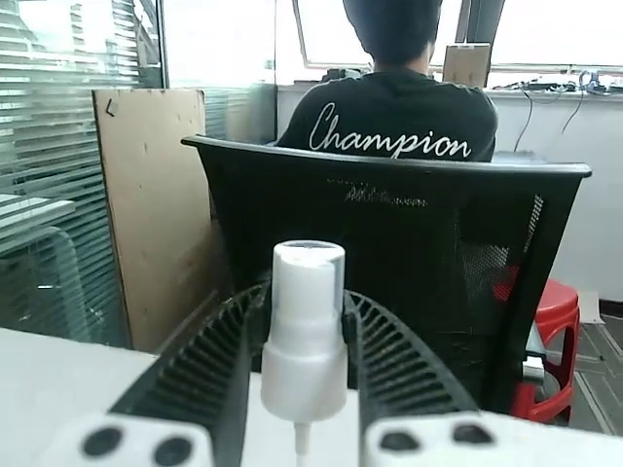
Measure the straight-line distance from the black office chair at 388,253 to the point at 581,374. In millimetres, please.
That's roughly 1303 millimetres.
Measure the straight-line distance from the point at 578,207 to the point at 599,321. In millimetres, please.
That's roughly 486 millimetres.
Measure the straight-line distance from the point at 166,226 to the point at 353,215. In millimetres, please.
That's roughly 825 millimetres.
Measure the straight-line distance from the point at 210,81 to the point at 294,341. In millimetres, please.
That's roughly 1477 millimetres.
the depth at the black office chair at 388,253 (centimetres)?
About 58.9 centimetres.
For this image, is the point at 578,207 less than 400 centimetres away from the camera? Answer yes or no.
yes
